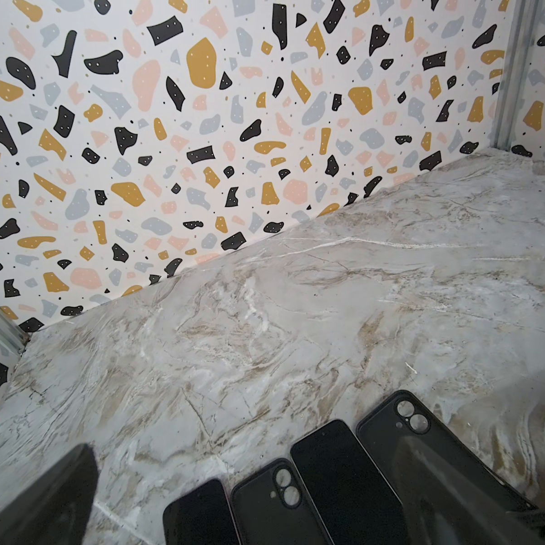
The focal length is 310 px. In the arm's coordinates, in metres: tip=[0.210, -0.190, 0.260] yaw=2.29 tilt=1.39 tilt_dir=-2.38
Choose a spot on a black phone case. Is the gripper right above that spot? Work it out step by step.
Black phone case: at (270, 523)
Spot straight below the gripper: below the picture
Offset right in the picture ≈ -0.031 m
Offset up in the picture ≈ 0.060 m
Picture right, in the arm's axes = (cos(yaw), sin(yaw)) = (cos(2.29), sin(2.29)) = (-0.659, 0.752)
Picture up, in the arm's axes = (-sin(yaw), cos(yaw)) = (-0.752, -0.659)
Move = offset right × picture right + offset up × picture up = -0.031 × (-0.659, 0.752) + 0.060 × (-0.752, -0.659) = (-0.025, -0.063) m
Target = tip + move = (0.210, -0.190) + (-0.025, -0.063) = (0.185, -0.253) m
Distance to move = √((-0.025)² + (-0.063)²) = 0.068 m
Lined up (within 0.02 m)? 0.068 ≥ 0.02, so no
